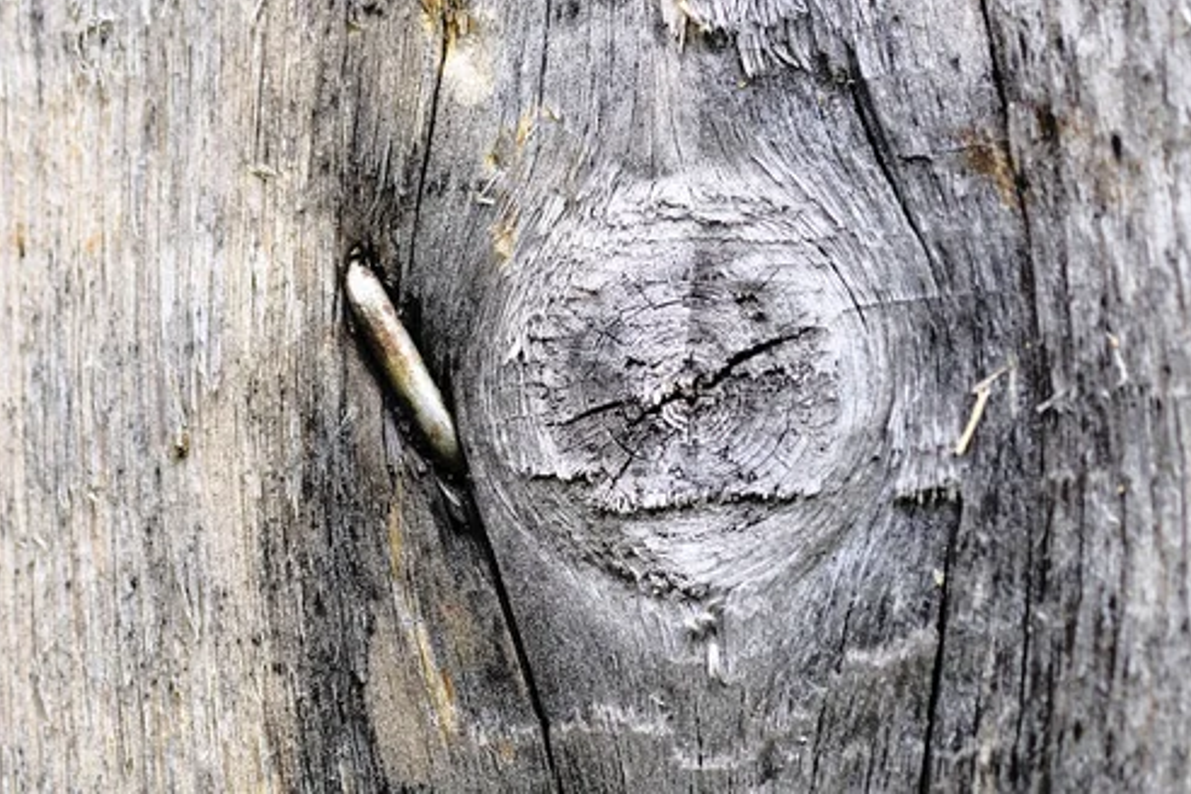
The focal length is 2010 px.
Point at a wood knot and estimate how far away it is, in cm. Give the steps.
Location: (686, 386)
Edge pixels: (618, 574), (754, 192)
Size in pixels = sqrt((754 - 618)^2 + (574 - 192)^2) = 405 px
Physical size ≈ 3.2 cm
Distance from the camera = focal length * physical size / size in pixels = 2010 * 3.2 / 405 = 15.9 cm
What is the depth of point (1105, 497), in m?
0.154
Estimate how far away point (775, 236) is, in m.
0.159
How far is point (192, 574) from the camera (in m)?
0.167
